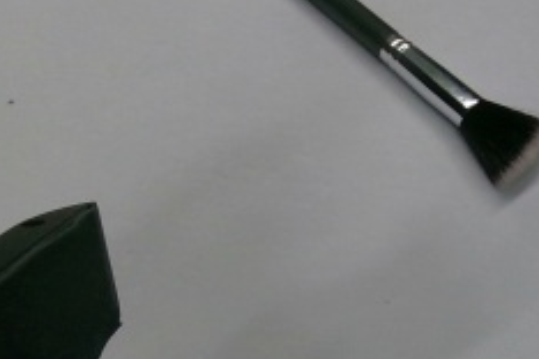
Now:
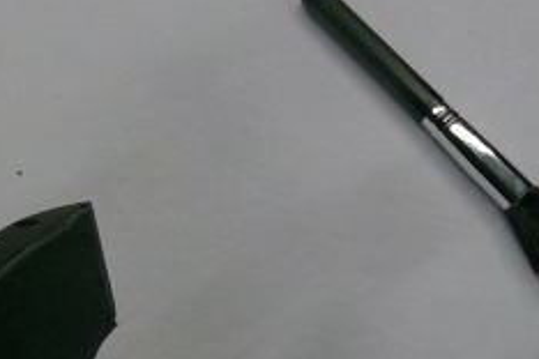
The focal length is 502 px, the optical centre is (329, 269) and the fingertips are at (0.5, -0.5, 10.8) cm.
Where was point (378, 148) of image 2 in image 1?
[345, 86]
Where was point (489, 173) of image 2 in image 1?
[442, 92]
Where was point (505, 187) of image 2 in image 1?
[457, 102]
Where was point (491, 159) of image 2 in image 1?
[442, 79]
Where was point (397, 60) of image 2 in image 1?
[354, 2]
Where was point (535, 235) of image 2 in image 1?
[487, 144]
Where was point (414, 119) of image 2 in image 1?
[373, 54]
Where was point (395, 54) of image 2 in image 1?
out of view
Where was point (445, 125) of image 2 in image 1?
[400, 53]
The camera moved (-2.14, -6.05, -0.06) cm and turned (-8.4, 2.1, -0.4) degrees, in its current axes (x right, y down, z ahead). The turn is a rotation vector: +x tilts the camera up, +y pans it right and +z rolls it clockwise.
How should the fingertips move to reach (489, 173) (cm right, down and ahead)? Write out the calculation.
Match in image 1: (442, 92)
Lens distortion: small
With the camera's turn undone = (442, 92) rotated by (8.4, -2.1, 0.4) degrees = (431, 7)
Parallax in y = 7 − 173 = -166 px
Pixels from centre = 7 − 269 = -262 px
Depth = (focal length × move down − pixels from centre × move ahead) / parallax = (502 × (-6.05) − (-262) × (-0.06)) / (-166) = (-3037.1 − 15.72) / (-166) = -3052.82 / (-166) = 18.4 cm
Right of the camera = (x − centre x) × depth / focal length = (489 − 329) × 18.4 / 502 = 5.9 cm
Down from the camera = (y − centre y) × depth / focal length = (173 − 269) × 18.4 / 502 = -3.5 cm
Offset = (right, down, depth) − fingertips = (5.9, -3.5, 18.4) − (0.5, -0.5, 10.8) = (5.4, -3.0, 7.6) cm
Is that point where the fingertips would close? no
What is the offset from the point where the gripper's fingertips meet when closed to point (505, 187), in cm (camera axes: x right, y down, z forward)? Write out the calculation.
Match in image 1: (457, 102)
Lens distortion: small
With the camera's turn undone = (457, 102) rotated by (8.4, -2.1, 0.4) degrees = (446, 18)
Parallax in y = 18 − 187 = -169 px
Pixels from centre = 18 − 269 = -251 px
Depth = (focal length × move down − pixels from centre × move ahead) / parallax = (502 × (-6.05) − (-251) × (-0.06)) / (-169) = (-3037.1 − 15.06) / (-169) = -3052.16 / (-169) = 18.1 cm
Right of the camera = (x − centre x) × depth / focal length = (505 − 329) × 18.1 / 502 = 6.3 cm
Down from the camera = (y − centre y) × depth / focal length = (187 − 269) × 18.1 / 502 = -3.0 cm
Offset = (right, down, depth) − fingertips = (6.3, -3.0, 18.1) − (0.5, -0.5, 10.8) = (5.8, -2.5, 7.3) cm
Is that point where the fingertips would close? no
